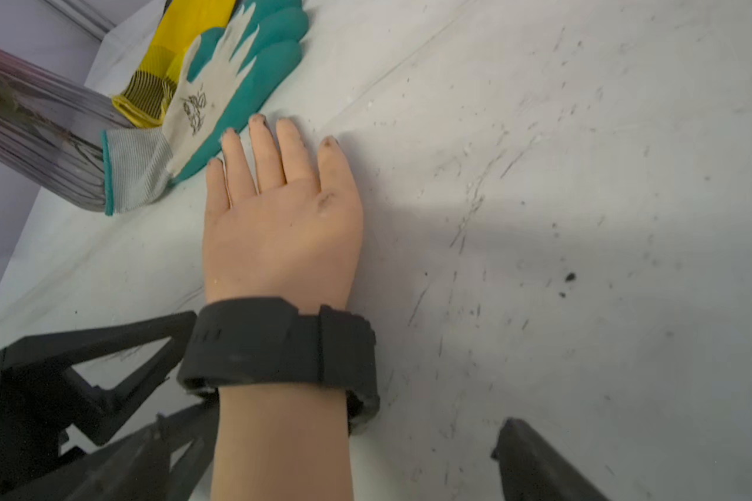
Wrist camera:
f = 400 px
Give the fingertip-relative position of the yellow glove at (204,1), gripper frame. (Unit: centimetres) Answer in JSON. Count right and down and forward as positive.
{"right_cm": -12.9, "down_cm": -9.2, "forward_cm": 38.4}
What is the current distance between the fingertips and the black watch at (255,341)? (Unit: centimetres) Answer in JSON.
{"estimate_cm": 5.6}
Where does the teal glove at (239,60) lie vertically with respect to the gripper's line of approach, according to the wrist camera? (Unit: centimetres) Answer in JSON. Count down as positive.
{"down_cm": -5.4}
What distance along the pointing axis separates the jaws from the teal glove at (239,60)? (Unit: centimetres) Answer in JSON.
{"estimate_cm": 25.6}
